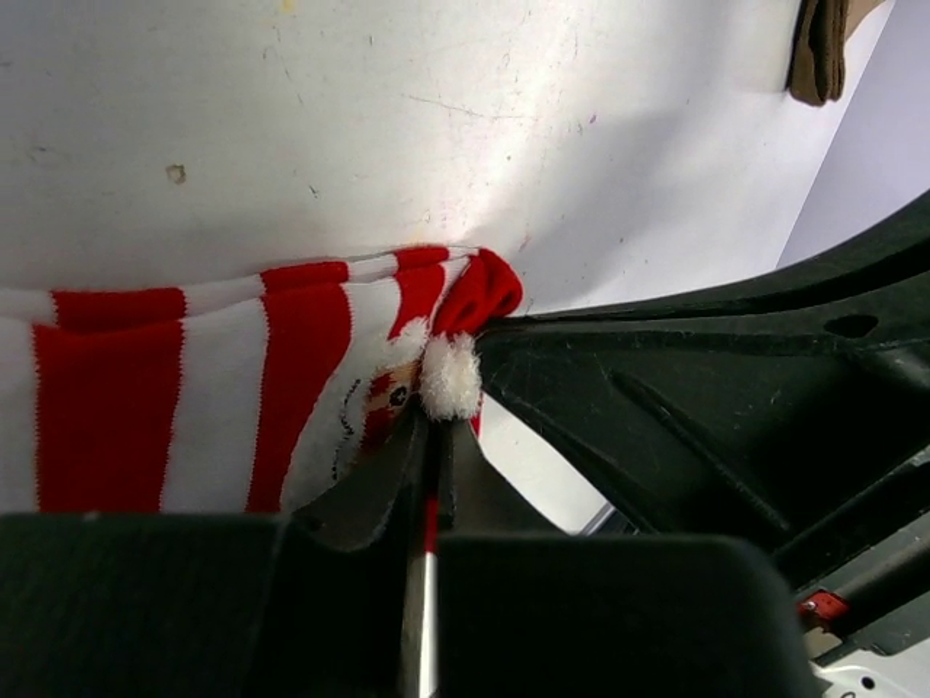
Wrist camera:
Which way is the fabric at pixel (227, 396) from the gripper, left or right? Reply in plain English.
Left!
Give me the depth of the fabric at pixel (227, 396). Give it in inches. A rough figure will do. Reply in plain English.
4 inches.
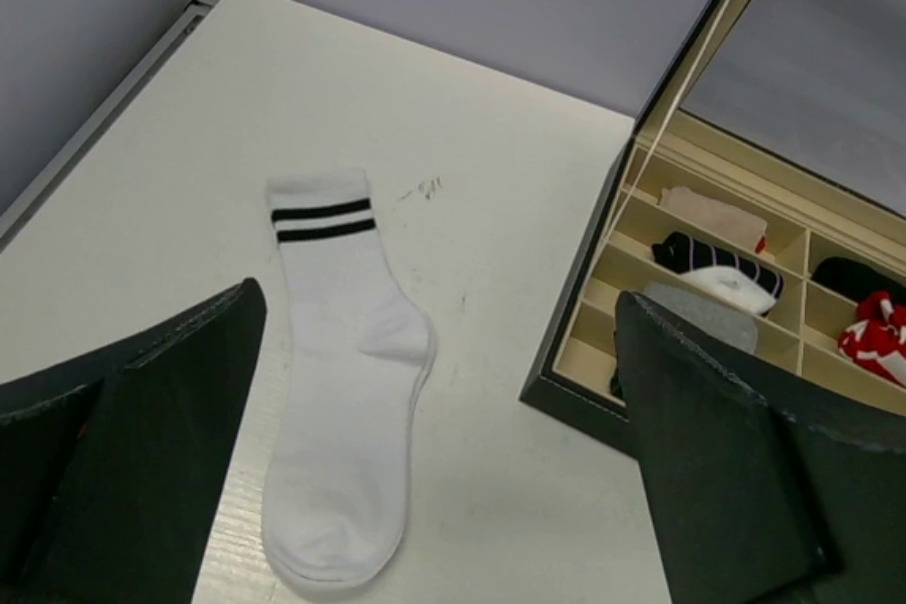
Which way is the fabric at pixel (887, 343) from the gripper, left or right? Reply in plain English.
Right!
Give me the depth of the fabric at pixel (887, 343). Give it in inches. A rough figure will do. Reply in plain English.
17 inches.
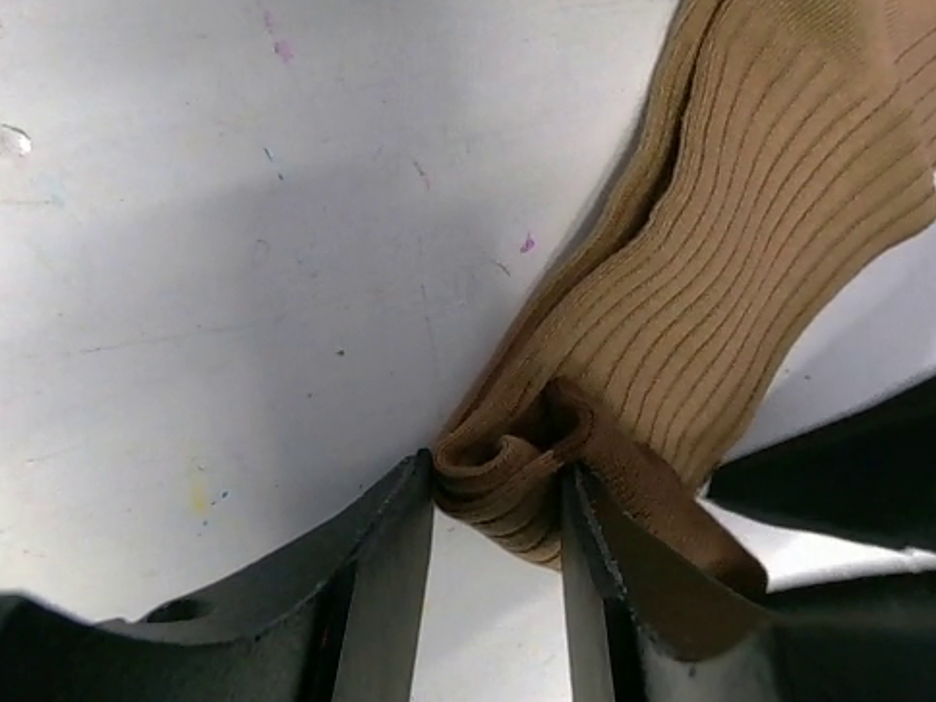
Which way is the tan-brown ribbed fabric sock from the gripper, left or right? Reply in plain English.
Right!
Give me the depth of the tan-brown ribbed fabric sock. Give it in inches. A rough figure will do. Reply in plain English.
6 inches.
